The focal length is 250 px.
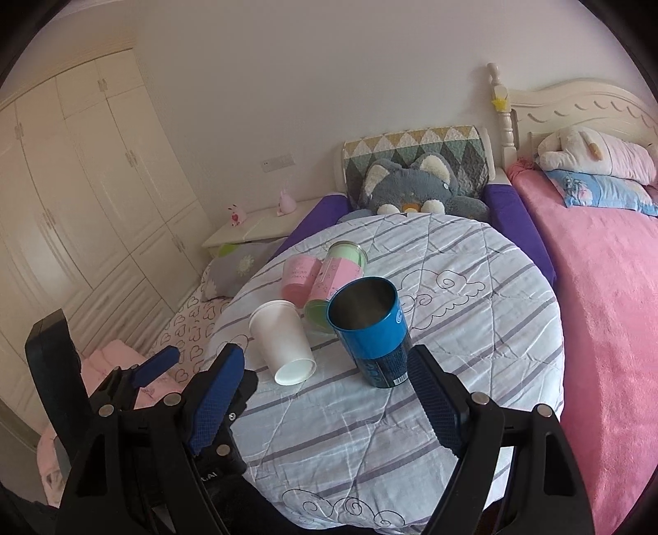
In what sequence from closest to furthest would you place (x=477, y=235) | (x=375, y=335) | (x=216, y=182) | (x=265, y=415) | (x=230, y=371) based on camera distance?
1. (x=230, y=371)
2. (x=375, y=335)
3. (x=265, y=415)
4. (x=477, y=235)
5. (x=216, y=182)

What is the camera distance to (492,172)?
0.801m

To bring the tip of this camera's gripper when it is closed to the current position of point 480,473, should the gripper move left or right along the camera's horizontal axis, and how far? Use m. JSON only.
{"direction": "right", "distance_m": 0.038}

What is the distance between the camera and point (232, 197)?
1769 mm

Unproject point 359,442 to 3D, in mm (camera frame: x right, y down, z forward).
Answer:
(34, 156, 210)

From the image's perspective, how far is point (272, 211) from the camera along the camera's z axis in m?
1.637

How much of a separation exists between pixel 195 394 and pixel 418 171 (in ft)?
3.287

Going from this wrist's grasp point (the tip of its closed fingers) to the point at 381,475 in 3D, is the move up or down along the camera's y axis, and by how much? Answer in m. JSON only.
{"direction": "down", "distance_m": 0.137}

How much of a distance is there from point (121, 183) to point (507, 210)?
2.204 meters

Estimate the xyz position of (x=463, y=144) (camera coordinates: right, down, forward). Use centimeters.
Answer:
(57.6, -56.8, 82.2)

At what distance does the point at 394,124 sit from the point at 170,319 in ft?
6.606

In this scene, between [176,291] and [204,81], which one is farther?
[176,291]

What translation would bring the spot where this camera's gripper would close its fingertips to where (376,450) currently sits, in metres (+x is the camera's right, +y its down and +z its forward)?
(0.048, 0.122, 0.069)

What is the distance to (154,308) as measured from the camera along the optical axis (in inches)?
63.54

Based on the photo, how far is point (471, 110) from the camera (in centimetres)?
80.5

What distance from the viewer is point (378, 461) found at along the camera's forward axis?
187 mm

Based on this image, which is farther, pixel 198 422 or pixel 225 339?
pixel 225 339

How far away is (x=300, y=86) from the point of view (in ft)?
3.406

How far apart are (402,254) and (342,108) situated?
3.435 feet

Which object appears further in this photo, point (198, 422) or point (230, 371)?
point (230, 371)

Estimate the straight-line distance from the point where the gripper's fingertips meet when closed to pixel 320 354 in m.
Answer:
0.197

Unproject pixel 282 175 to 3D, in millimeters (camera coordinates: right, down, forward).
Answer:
(-263, -670, 1485)

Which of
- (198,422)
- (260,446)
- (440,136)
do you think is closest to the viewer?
(198,422)

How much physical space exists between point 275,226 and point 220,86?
1.032 metres

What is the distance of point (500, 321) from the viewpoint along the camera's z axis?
0.822ft

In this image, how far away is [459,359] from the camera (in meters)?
0.239

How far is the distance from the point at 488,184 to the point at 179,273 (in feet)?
6.929
